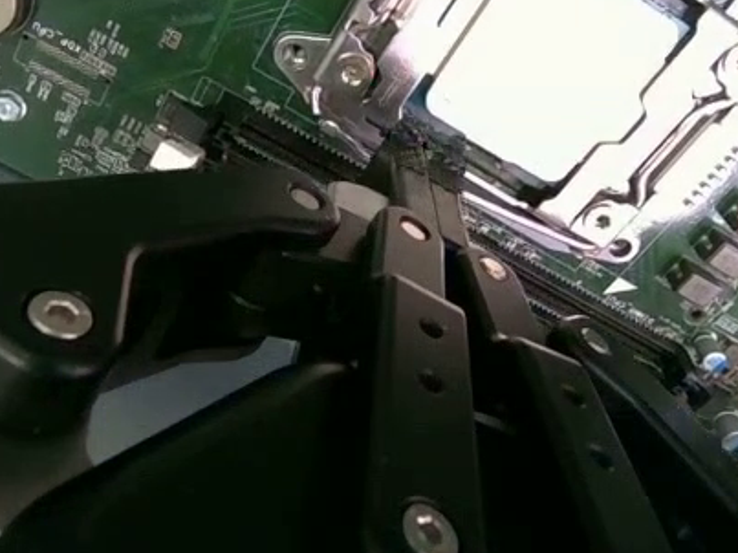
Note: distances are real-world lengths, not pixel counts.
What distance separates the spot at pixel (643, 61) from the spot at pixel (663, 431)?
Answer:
83 millimetres
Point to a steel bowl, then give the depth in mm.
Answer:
Not visible
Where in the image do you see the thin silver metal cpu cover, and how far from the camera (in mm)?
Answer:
(643, 171), 168 millimetres
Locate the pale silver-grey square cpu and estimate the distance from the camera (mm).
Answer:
(570, 55), 150 millimetres
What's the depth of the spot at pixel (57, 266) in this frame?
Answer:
77 millimetres
